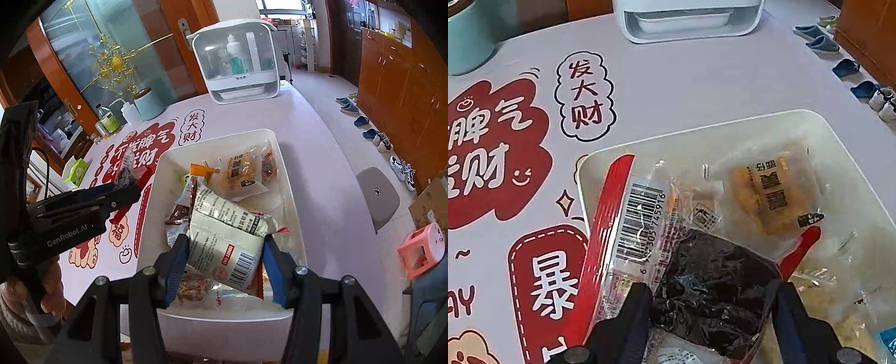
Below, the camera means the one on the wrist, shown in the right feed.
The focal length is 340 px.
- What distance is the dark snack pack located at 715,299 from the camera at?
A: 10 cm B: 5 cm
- A
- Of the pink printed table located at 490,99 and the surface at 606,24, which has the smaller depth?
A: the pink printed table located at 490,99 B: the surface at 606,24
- A
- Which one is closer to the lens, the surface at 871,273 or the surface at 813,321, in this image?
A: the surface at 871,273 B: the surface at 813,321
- B
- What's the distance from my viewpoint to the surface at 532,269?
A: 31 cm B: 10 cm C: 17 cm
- A
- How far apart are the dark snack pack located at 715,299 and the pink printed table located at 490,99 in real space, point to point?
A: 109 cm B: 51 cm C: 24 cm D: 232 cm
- B
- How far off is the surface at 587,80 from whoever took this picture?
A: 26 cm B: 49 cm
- B
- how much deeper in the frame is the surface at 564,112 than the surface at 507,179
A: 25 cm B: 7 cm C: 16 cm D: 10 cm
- B
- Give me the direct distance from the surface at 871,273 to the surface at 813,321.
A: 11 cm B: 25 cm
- B
